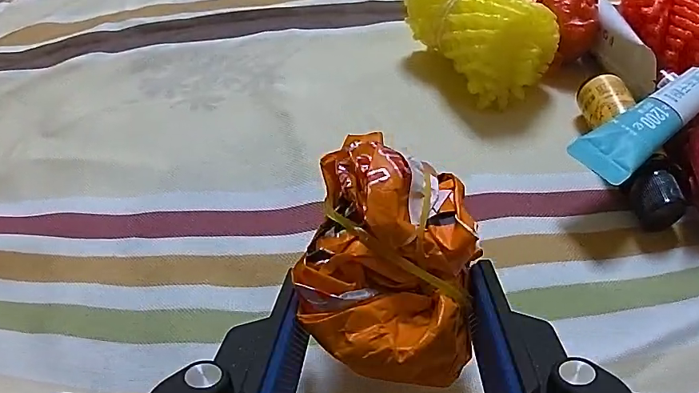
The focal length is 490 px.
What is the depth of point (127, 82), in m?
0.23
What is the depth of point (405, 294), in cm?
10.4
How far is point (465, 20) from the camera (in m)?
0.20
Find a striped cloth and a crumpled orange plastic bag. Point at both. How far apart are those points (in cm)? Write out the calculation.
Striped cloth: pixel (22, 183), depth ≈ 17.6 cm
Crumpled orange plastic bag: pixel (382, 319), depth ≈ 10.1 cm
Difference in the image plane ≈ 16.5 cm
Depth difference = 17.6 − 10.1 = 7.5 cm
Distance = √(difference in the image plane² + depth difference²) = √(16.5² + 7.5²) = 18.1 cm
